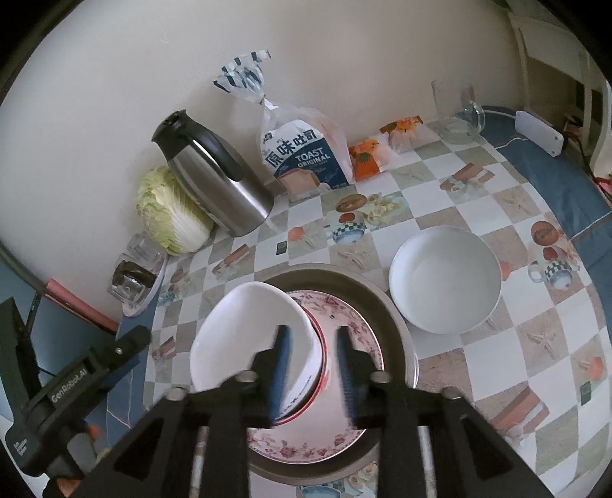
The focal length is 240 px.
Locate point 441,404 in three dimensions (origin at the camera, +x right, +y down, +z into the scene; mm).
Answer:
(45, 46, 62)

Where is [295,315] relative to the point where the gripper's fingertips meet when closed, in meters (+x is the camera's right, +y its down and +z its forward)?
(-0.011, -0.005, 0.031)

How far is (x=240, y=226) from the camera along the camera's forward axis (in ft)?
1.455

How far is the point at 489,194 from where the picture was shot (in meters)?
0.259

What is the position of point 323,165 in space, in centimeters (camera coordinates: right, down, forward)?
(2.0, -16.9, 35.4)

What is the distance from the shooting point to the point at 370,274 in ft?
0.955

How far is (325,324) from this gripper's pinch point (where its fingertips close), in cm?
12.2

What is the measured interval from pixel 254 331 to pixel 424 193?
0.303 metres

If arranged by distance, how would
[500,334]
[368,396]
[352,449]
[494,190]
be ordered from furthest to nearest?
[494,190]
[500,334]
[352,449]
[368,396]

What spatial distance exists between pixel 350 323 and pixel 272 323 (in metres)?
0.081

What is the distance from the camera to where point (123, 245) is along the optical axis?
66.7 cm

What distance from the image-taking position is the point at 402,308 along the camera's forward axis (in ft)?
0.654

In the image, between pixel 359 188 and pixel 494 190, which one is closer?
pixel 494 190

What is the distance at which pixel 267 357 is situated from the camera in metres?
0.093

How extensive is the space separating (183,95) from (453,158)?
0.546 metres

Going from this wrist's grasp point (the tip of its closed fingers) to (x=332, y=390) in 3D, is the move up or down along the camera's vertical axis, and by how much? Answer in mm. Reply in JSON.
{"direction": "down", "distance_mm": 84}

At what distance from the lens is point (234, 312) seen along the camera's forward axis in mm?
198

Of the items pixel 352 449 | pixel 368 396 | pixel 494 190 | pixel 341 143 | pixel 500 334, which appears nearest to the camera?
pixel 368 396

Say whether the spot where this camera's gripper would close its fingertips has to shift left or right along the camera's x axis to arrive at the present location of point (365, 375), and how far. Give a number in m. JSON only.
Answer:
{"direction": "right", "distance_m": 0.019}

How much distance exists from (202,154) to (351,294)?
1.078 feet

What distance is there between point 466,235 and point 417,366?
0.459ft

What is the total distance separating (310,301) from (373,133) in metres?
0.413

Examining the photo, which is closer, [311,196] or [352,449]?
[352,449]

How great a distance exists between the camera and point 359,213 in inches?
13.73

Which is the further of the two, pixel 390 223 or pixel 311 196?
pixel 311 196

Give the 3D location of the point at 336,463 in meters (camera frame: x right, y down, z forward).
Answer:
(0.022, 0.164, 0.149)

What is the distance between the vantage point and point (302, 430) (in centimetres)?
19.8
